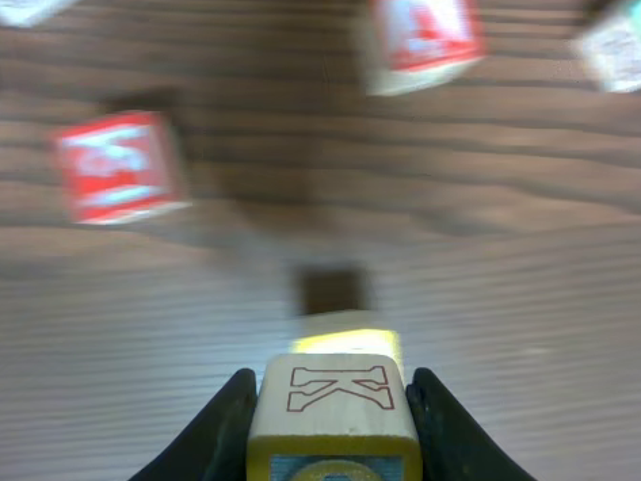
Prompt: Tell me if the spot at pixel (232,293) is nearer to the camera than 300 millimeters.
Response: Yes.

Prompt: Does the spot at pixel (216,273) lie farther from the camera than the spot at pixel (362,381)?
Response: Yes.

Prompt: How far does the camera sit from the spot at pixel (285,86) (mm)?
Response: 171 millimeters.

